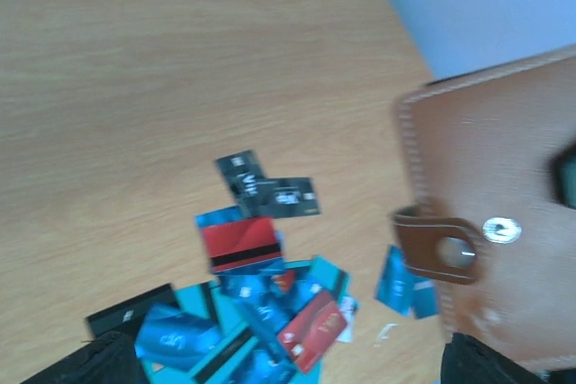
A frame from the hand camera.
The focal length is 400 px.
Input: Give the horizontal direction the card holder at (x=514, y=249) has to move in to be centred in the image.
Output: left
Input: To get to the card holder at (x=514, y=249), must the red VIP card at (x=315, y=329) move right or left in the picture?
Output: right
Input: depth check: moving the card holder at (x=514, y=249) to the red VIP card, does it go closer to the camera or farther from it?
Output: farther
